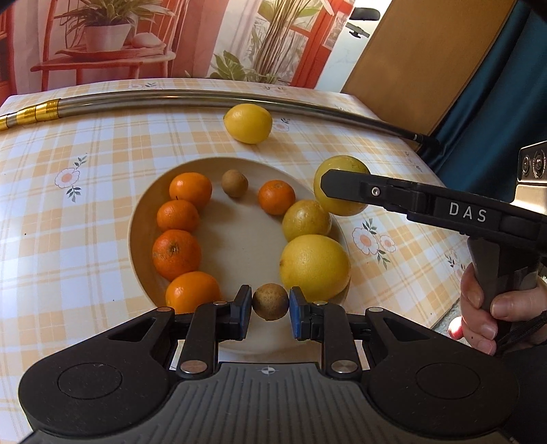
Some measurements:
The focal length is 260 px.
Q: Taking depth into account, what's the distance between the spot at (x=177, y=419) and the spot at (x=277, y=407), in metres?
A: ~0.022 metres
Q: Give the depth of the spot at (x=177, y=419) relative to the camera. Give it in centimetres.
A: Approximately 4.0 centimetres.
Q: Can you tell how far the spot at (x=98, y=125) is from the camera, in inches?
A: The camera is 10.5 inches from the spot at (x=98, y=125).
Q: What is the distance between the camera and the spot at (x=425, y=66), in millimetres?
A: Looks like 519 millimetres.
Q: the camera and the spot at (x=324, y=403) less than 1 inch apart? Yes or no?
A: no
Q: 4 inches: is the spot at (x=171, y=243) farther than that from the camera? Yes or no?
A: yes
